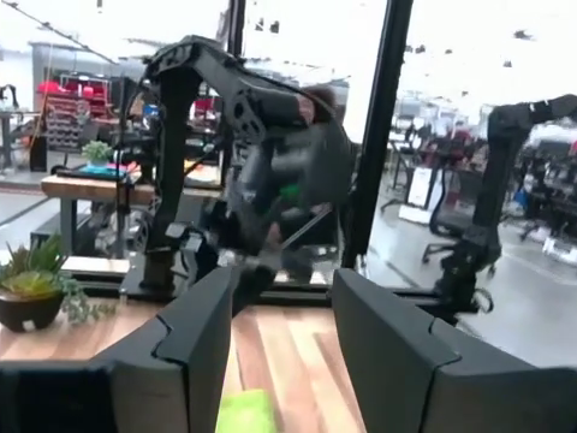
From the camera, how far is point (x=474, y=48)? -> 4.90 m.
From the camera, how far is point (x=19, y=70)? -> 4.27 m.
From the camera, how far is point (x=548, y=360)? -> 2.57 m.
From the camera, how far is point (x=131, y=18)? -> 4.10 m.
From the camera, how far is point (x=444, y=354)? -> 0.06 m.
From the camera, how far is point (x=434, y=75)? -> 4.99 m.
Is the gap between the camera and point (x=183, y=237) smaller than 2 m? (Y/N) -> Y.
